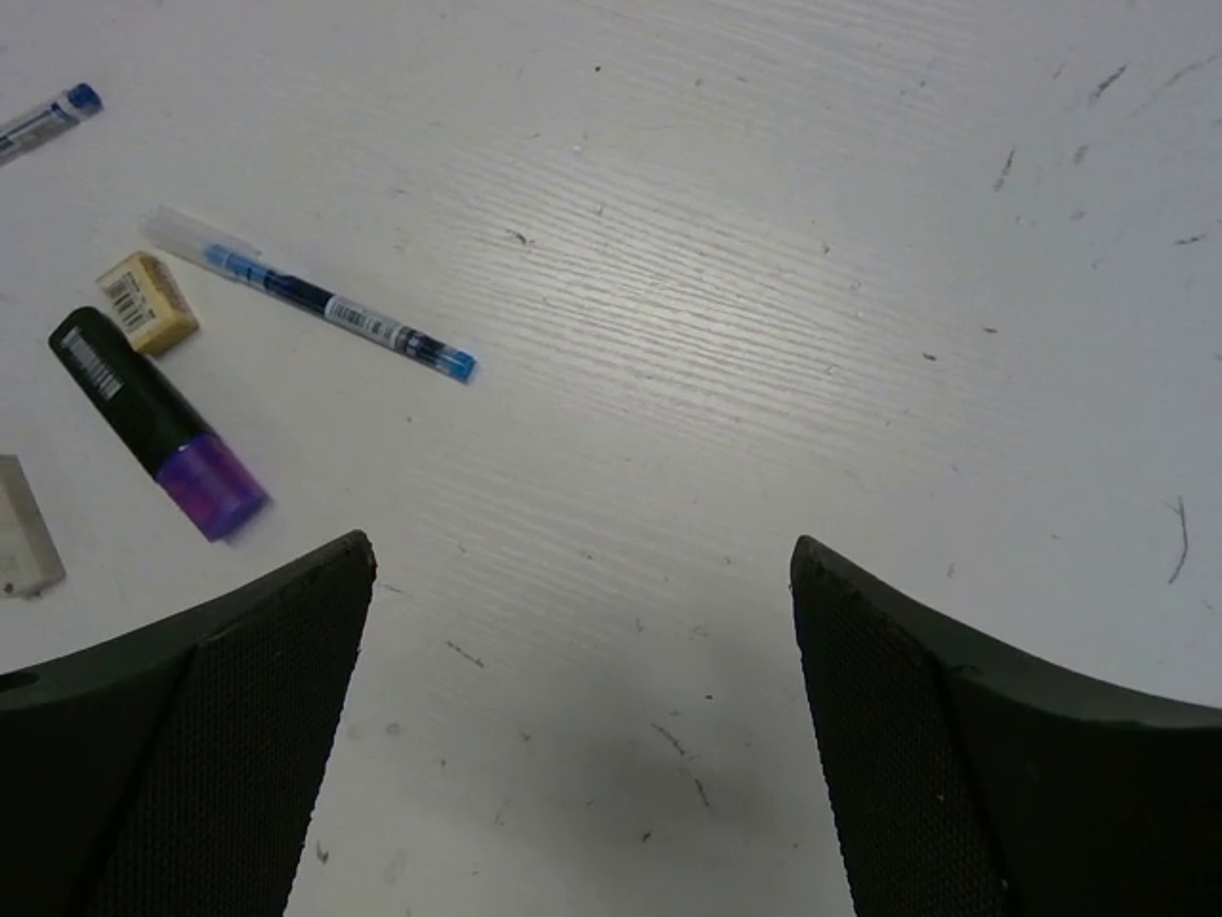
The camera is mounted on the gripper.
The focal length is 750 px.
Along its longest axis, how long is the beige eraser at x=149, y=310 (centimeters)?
It measures roughly 3.5 cm.
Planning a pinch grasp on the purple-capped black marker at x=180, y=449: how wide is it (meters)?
Best guess: 0.026 m.
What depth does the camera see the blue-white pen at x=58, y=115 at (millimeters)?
I'd estimate 298 mm.
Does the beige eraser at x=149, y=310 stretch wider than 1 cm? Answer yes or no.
yes
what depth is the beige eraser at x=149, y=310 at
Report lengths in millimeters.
The beige eraser at x=149, y=310 sits about 279 mm away.
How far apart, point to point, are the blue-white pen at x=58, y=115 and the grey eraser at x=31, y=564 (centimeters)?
roughly 18.0 cm
